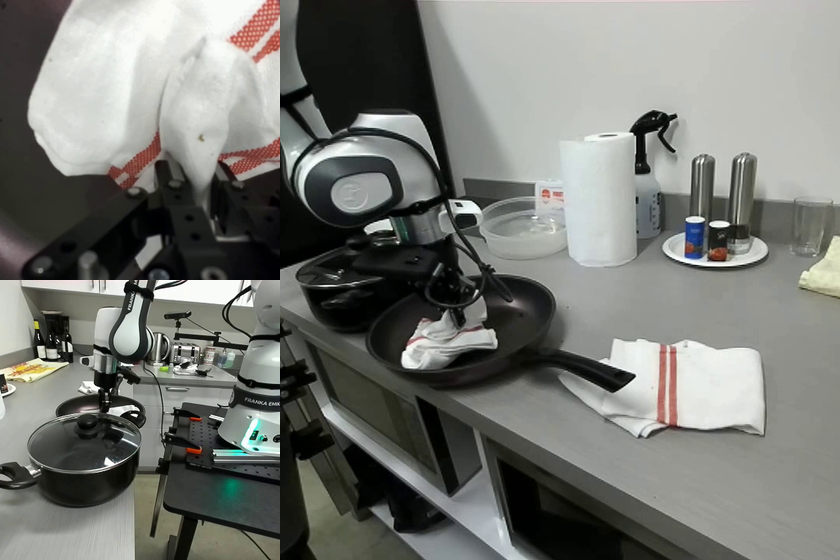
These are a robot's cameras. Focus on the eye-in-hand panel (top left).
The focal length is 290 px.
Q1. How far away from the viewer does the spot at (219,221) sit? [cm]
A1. 14 centimeters

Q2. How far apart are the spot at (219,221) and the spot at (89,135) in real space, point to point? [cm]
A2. 8 centimeters

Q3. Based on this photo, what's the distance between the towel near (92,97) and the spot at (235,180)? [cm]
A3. 8 centimeters

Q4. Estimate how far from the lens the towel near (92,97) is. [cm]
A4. 15 centimeters

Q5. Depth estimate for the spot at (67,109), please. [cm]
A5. 16 centimeters

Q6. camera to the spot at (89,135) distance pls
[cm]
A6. 16 centimeters

